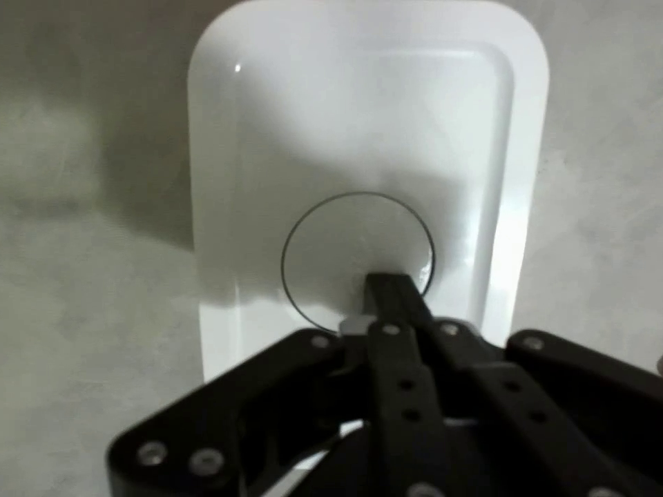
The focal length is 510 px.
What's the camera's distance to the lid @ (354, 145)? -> 0.168 m.
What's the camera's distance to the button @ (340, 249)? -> 0.178 m.
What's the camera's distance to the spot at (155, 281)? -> 0.331 m.
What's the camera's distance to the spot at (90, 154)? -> 0.299 m.
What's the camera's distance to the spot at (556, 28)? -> 0.300 m.
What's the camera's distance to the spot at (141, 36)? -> 0.280 m.
